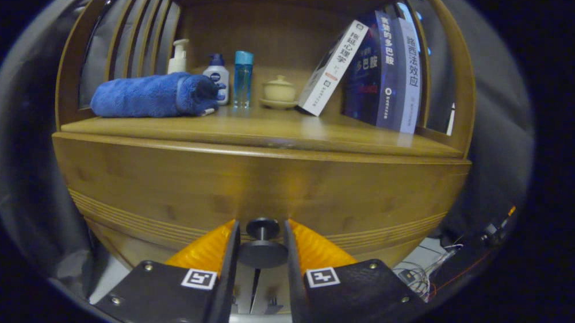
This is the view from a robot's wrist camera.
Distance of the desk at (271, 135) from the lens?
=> 139 mm
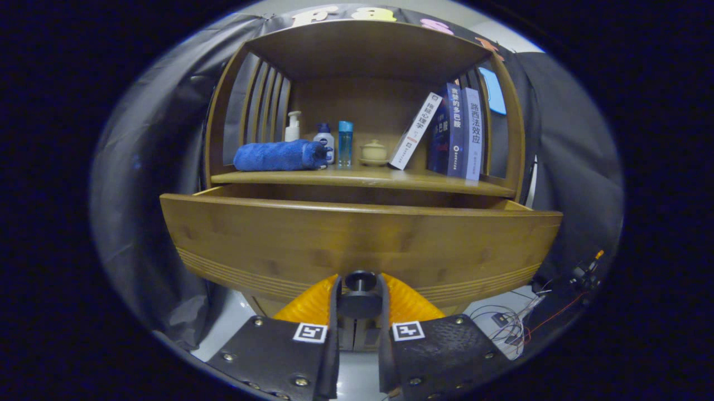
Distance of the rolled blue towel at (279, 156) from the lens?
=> 279 mm
